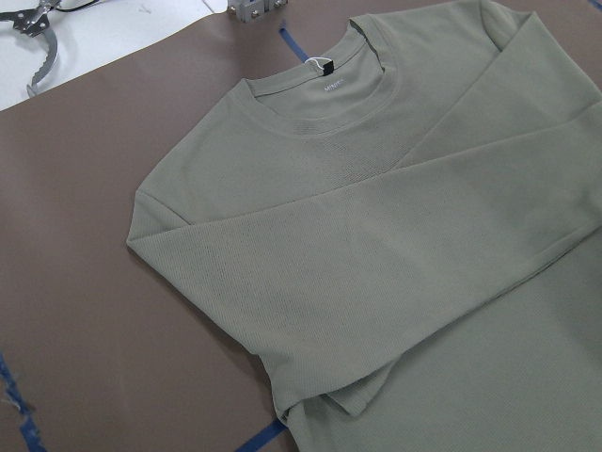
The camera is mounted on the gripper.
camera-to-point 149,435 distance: 33.3 centimeters
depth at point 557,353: 38.2 centimeters
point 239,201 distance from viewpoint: 41.9 centimeters
